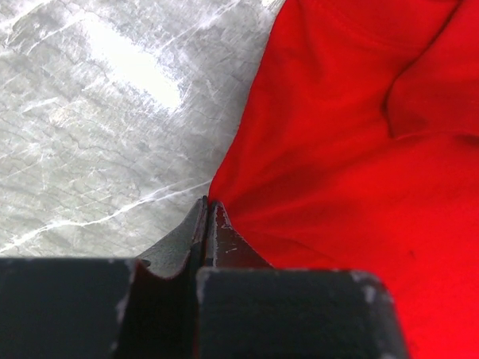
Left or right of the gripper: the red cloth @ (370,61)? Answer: right
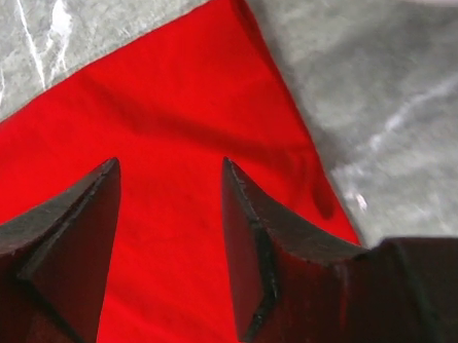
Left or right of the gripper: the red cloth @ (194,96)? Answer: right
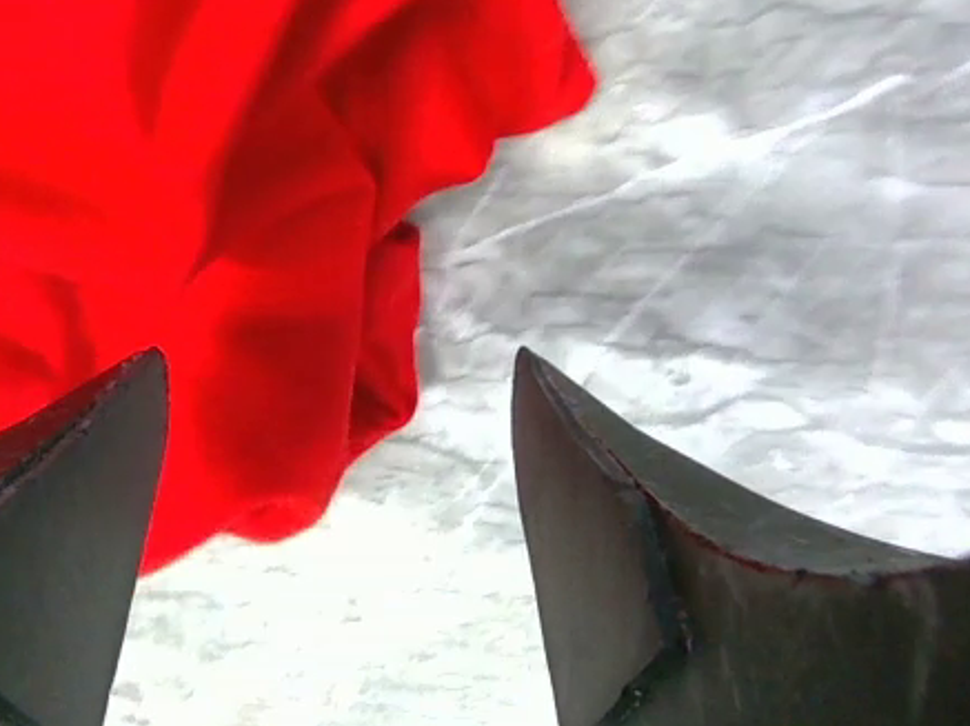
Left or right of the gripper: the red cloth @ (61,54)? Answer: left
